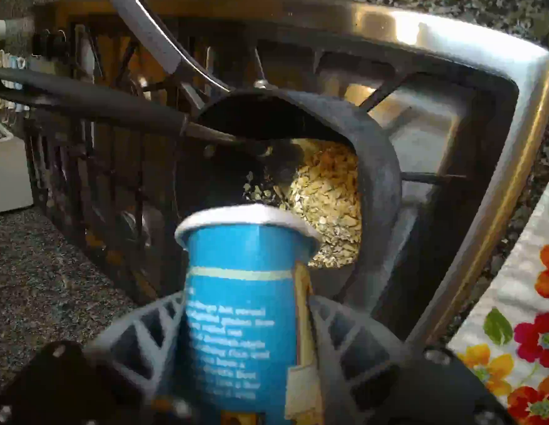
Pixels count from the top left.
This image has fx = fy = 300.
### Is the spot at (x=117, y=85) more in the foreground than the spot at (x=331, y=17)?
no

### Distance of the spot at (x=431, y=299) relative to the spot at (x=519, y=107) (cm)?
16.1

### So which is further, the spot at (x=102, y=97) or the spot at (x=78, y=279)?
spot at (x=78, y=279)

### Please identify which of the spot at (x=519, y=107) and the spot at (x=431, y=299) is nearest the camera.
spot at (x=519, y=107)

